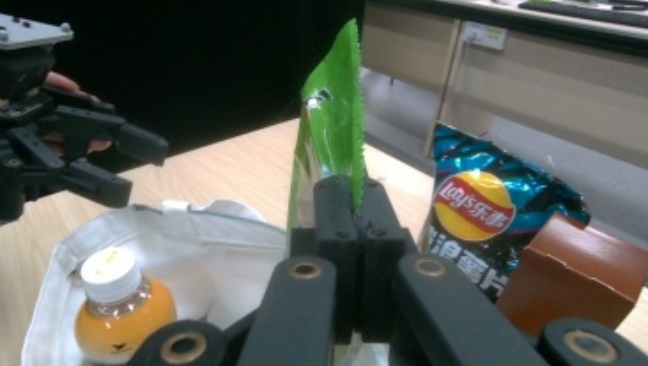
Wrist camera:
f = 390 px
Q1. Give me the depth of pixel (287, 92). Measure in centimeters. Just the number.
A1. 168.6

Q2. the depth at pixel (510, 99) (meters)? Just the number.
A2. 1.577

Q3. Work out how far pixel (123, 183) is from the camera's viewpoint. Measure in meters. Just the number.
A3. 0.259

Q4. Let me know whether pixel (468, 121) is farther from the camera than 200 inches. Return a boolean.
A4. false

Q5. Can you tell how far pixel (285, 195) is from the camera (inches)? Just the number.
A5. 22.4

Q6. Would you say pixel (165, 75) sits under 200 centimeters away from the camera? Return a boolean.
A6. true

